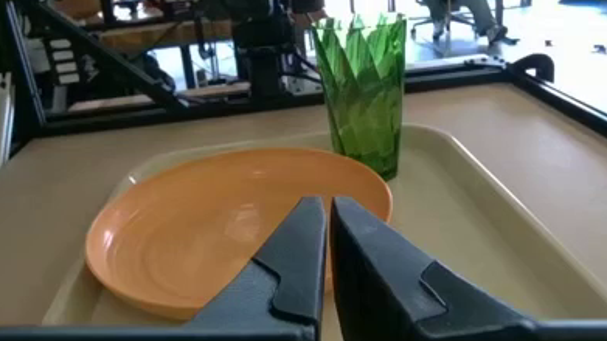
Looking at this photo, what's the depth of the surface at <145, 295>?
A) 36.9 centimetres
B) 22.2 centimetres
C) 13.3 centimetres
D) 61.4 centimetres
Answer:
A
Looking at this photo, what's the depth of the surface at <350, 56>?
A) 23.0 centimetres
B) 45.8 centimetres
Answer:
B
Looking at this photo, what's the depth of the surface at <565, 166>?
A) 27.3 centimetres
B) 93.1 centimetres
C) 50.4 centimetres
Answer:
C
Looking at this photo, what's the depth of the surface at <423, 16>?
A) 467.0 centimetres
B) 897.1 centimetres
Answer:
A
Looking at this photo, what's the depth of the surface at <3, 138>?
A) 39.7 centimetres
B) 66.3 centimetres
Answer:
B
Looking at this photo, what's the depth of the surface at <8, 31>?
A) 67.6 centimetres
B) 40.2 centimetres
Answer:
A
